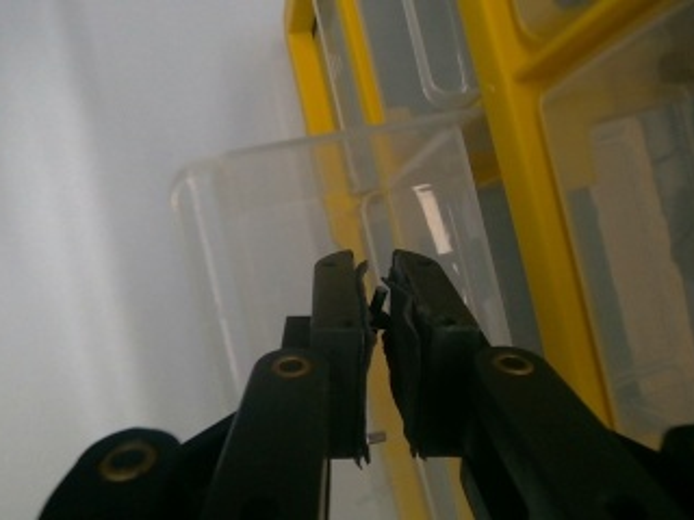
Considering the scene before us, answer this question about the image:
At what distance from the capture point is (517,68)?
115mm

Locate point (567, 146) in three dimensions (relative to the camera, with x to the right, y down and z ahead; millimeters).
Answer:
(53, -27, 114)

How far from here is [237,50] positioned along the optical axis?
12.48 inches

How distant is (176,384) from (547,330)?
0.24m

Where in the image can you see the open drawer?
(230,250)

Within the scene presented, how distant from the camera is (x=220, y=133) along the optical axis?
1.020 feet

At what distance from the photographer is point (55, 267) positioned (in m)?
0.28

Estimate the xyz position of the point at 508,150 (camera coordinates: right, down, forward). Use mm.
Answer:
(40, -28, 120)

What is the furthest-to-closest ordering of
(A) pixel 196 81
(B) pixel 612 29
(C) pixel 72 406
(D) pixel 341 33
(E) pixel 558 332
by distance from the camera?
(A) pixel 196 81
(C) pixel 72 406
(D) pixel 341 33
(E) pixel 558 332
(B) pixel 612 29

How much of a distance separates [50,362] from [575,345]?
29.2cm

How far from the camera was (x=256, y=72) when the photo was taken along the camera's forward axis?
0.32 metres

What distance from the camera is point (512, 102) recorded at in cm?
11.6

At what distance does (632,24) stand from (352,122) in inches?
5.51

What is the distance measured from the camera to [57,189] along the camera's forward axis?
28.8cm

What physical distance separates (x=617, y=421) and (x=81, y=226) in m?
0.30

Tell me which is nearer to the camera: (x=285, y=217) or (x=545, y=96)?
(x=545, y=96)

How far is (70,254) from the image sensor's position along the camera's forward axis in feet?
0.94
